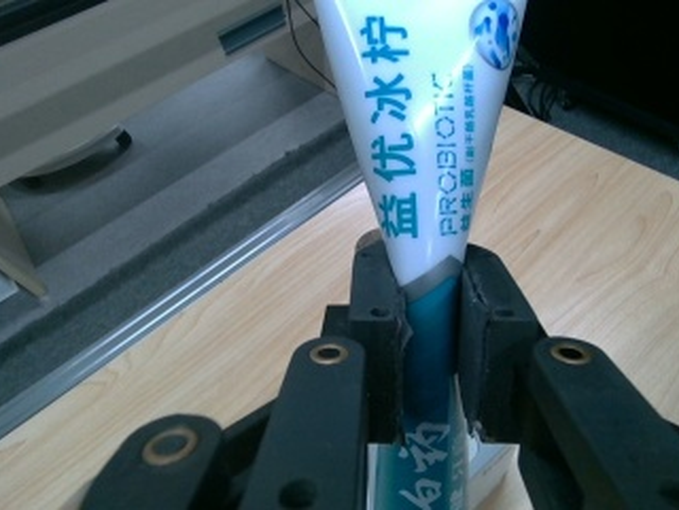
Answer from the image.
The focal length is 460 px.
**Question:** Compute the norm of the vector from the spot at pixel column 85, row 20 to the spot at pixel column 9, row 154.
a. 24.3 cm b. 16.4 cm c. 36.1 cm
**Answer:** c

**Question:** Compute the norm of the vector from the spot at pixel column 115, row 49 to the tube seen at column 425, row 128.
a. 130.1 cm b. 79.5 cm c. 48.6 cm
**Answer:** a

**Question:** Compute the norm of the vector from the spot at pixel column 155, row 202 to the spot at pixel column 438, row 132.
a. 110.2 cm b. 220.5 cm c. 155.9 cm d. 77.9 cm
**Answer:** c

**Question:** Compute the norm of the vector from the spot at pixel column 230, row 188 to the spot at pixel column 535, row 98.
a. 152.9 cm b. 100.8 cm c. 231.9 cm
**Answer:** b

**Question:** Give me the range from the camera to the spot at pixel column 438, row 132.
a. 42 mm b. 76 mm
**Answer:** b

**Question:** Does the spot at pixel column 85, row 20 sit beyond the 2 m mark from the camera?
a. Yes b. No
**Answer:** b

